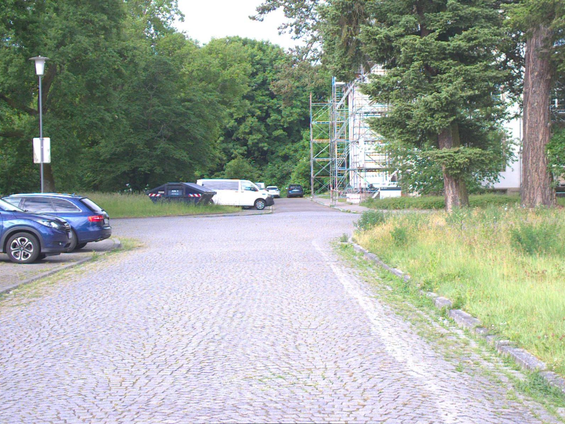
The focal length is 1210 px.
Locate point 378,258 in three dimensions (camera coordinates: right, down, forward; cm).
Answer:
(200, 95, 2520)

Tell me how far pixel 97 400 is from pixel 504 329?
479 centimetres

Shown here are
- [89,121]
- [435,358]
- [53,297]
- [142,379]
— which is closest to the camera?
[142,379]

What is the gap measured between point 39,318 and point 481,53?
2525cm

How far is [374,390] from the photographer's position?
871cm

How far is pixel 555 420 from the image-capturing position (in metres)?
7.93

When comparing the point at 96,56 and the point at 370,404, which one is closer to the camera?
the point at 370,404

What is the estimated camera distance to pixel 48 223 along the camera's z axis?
986 inches

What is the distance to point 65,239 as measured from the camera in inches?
994

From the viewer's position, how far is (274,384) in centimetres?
909

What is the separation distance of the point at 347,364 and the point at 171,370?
1459 mm

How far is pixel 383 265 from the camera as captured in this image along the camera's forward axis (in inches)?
901

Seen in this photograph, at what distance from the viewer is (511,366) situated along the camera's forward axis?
10091 mm

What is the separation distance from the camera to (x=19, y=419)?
7727mm

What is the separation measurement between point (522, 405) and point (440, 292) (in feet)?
24.7

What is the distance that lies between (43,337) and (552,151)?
87.9 ft

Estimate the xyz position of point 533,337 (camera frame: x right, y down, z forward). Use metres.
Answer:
(2.21, 1.10, 10.68)

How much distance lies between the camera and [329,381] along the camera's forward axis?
9199mm

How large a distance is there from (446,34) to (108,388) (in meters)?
27.8

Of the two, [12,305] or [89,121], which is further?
[89,121]

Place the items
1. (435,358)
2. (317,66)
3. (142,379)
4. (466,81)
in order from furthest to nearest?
(317,66)
(466,81)
(435,358)
(142,379)

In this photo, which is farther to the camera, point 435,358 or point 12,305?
point 12,305

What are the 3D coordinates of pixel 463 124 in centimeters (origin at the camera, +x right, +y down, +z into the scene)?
(590, -281, 3935)
